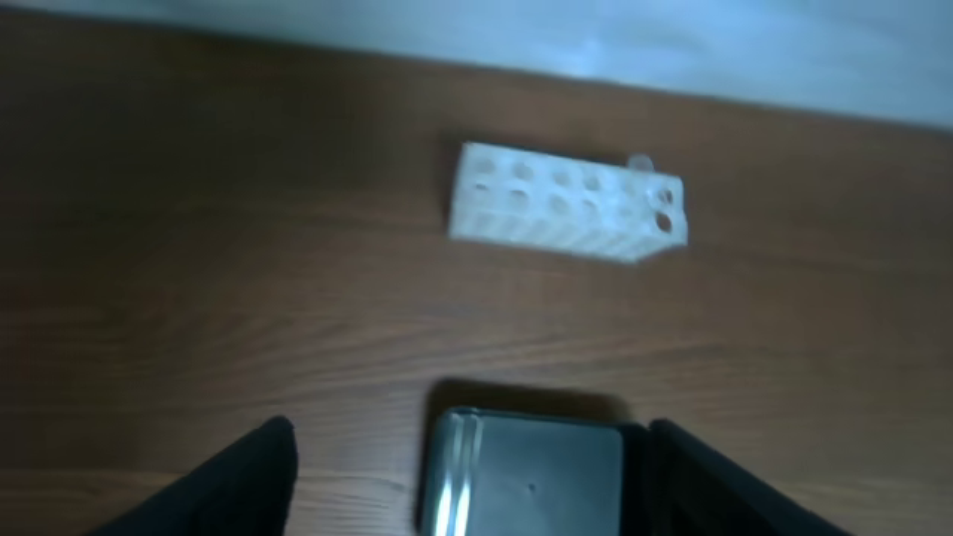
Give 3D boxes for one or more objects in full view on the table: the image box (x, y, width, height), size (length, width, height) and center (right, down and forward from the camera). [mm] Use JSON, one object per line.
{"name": "white perforated plastic basket", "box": [450, 143, 238, 119], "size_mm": [186, 58, 90], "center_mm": [71, -49, 422]}

